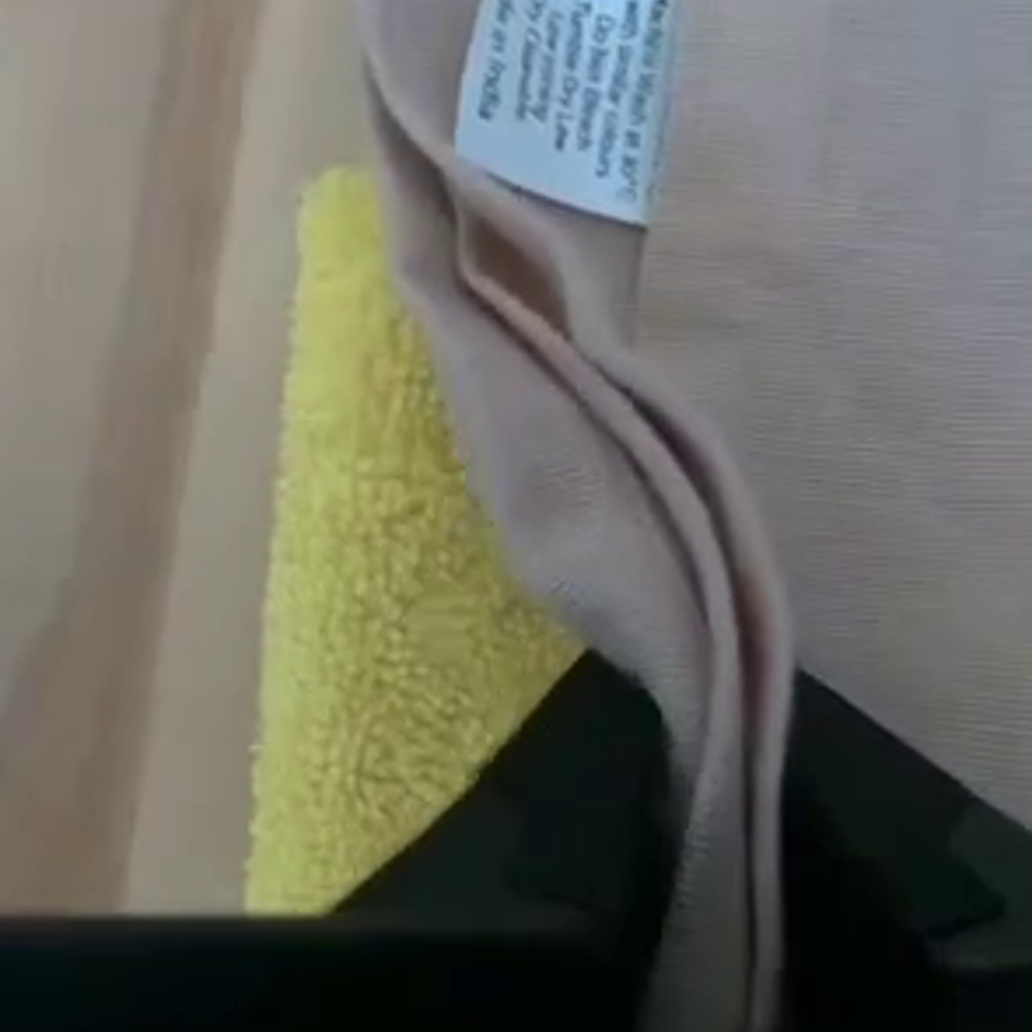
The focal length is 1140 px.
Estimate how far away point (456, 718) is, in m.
0.107
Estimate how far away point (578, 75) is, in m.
0.107
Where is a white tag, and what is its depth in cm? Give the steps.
Position in the image: (564, 78)
Opposite edges: (474, 38), (664, 83)
Apparent size = sqrt((664 - 474)**2 + (83 - 38)**2) = 195 px
Physical size ~ 1.9 cm
Distance = focal length * physical size / apparent size = 1140 * 1.9 / 195 = 11.1 cm
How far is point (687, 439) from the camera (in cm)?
10.1
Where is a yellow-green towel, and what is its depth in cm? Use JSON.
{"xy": [418, 655], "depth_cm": 10.7}
